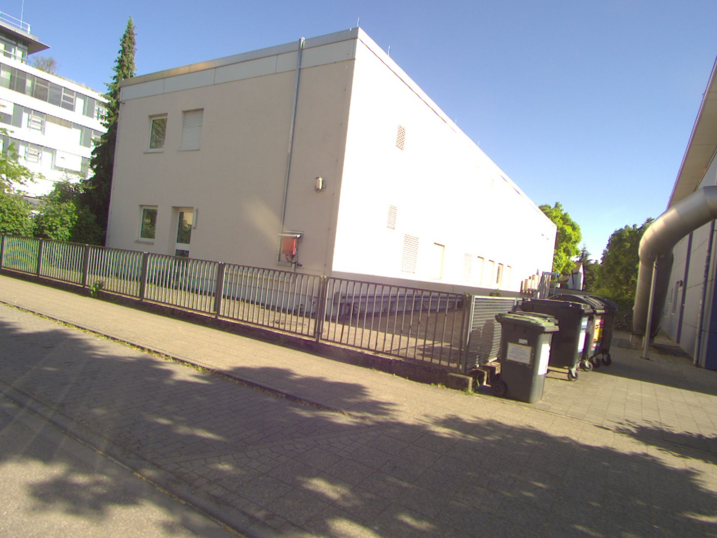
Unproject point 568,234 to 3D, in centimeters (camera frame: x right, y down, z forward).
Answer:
(2569, -405, 5358)

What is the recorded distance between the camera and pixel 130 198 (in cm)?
1923

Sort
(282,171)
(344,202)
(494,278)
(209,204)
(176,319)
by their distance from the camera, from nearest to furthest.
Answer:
1. (176,319)
2. (344,202)
3. (282,171)
4. (209,204)
5. (494,278)

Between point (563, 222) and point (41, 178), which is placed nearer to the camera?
point (41, 178)

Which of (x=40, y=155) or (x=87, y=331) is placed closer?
(x=87, y=331)

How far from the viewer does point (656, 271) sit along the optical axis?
11435 mm

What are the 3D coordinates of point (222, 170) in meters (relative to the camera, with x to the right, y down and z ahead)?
(-4.90, -3.42, 16.16)

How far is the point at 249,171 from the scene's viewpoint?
50.6 feet

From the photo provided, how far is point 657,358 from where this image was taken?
11.8 m

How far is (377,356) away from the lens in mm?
6684

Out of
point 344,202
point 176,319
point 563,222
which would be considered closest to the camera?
point 176,319

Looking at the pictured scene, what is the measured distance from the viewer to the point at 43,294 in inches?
419

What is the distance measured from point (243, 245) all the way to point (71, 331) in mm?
8383

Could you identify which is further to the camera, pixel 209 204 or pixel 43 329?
pixel 209 204

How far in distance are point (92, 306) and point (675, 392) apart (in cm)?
1148

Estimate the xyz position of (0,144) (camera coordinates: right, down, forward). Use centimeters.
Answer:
(-3292, -1103, 4168)

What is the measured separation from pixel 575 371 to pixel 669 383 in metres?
2.55

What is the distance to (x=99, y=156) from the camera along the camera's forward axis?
77.8 feet

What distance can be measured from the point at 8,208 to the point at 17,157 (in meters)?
28.2

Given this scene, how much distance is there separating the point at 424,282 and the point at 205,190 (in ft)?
30.9

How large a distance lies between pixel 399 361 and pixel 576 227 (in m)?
58.6

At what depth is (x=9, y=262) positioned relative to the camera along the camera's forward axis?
13765 millimetres

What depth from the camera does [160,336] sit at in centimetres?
723
